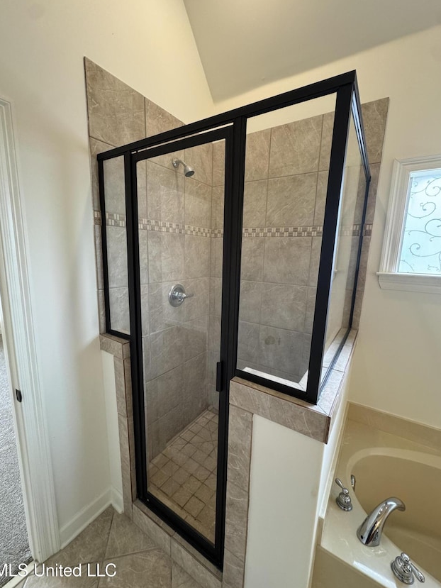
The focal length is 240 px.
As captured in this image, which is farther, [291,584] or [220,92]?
[220,92]

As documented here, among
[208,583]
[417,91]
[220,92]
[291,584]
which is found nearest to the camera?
[291,584]

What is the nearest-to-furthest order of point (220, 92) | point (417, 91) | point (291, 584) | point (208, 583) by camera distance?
point (291, 584) < point (208, 583) < point (417, 91) < point (220, 92)

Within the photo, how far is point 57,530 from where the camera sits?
3.93ft

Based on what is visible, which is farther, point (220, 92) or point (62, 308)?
point (220, 92)

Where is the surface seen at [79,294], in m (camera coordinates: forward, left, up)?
(1.18, 0.68, 0.00)

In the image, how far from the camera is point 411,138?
1.34 m

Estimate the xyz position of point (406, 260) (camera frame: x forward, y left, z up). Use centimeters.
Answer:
(145, -110, 20)

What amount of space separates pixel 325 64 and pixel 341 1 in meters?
0.27

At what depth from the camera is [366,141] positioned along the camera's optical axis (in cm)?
144

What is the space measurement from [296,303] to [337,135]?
956mm

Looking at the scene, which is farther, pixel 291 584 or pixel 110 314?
pixel 110 314

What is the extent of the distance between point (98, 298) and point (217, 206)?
0.77m

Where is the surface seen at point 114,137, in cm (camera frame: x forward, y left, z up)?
(123, 54, 79)

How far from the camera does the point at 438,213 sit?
1359mm

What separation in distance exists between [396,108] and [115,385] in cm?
215

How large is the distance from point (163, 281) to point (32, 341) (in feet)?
2.34

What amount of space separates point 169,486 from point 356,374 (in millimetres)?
1374

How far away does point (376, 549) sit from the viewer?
3.12 ft

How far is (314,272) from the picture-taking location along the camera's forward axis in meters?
1.27

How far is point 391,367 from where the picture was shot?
153 cm

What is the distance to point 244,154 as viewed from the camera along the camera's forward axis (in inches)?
31.9

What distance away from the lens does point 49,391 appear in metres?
1.11
